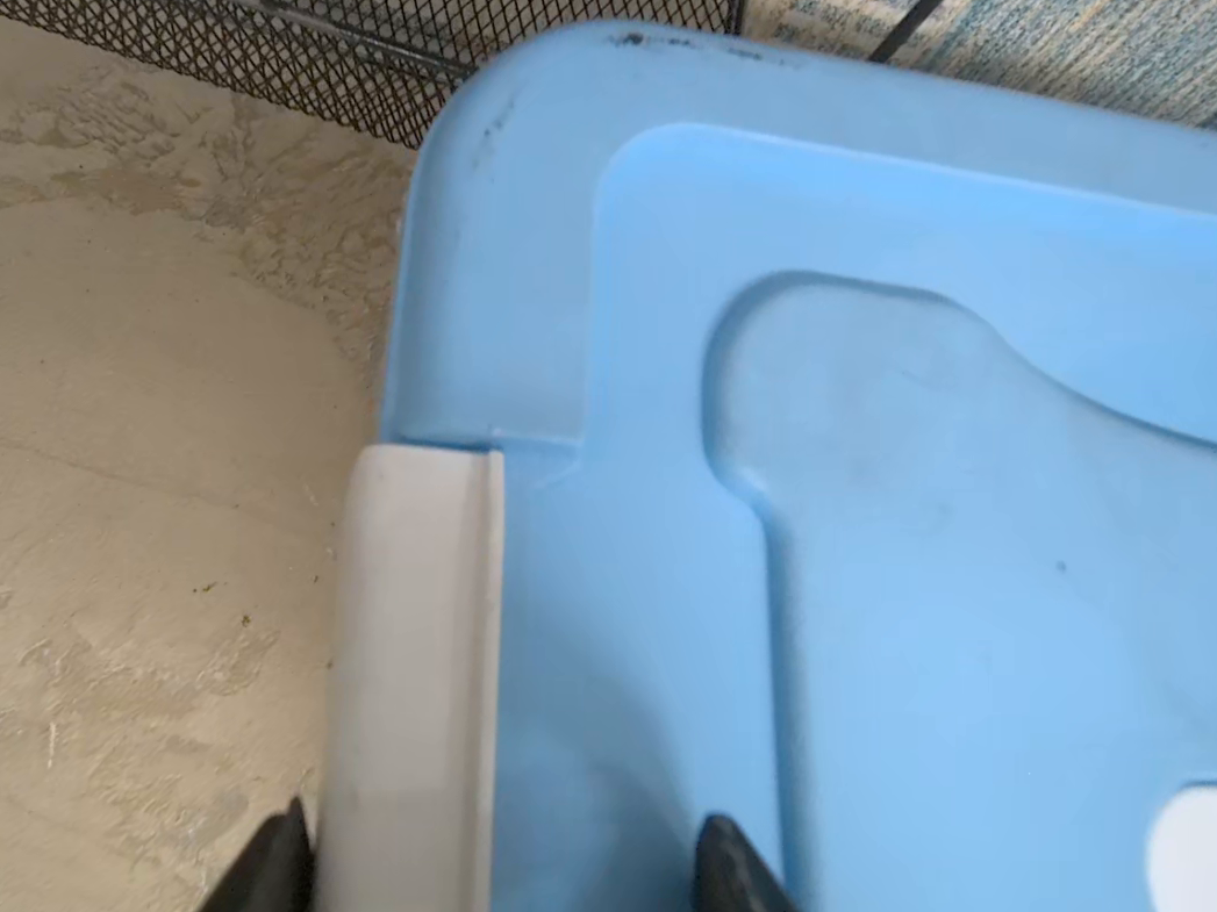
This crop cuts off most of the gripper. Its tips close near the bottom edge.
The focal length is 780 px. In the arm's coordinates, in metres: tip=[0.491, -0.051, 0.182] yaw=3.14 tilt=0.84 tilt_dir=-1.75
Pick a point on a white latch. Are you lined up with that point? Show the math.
White latch: at (408, 650)
Spot straight below the gripper: (495, 869)
Gap right in the picture ~ -0.012 m
Gap up in the picture ~ 0.023 m
Picture right, in the arm's axes = (cos(yaw), sin(yaw)) = (cos(3.14), sin(3.14)) = (-1.000, 0.002)
Picture up, in the arm's axes = (-sin(yaw), cos(yaw)) = (-0.002, -1.000)
Move = gap right * picture right + gap up * picture up = -0.012 * (-1.000, 0.002) + 0.023 * (-0.002, -1.000) = (0.012, -0.023) m
Target = tip + move = (0.491, -0.051) + (0.012, -0.023) = (0.503, -0.074) m
Length of the move = sqrt(0.012**2 + (-0.023)**2) = 0.026 m
Lined up (within 0.02 m)? 0.026 >= 0.02, so no
